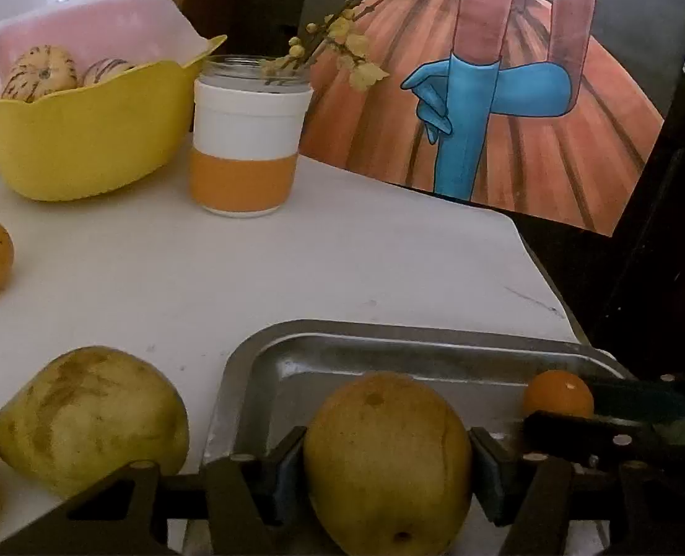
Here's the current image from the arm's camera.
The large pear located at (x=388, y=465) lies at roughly 0.109 m from the camera.
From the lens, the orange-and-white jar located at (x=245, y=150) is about 0.290 m away.
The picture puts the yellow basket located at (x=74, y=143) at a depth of 0.249 m.
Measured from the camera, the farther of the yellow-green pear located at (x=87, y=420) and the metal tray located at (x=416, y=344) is the metal tray.
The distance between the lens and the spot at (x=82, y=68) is 0.247 m.
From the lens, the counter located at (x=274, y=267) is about 0.273 m away.
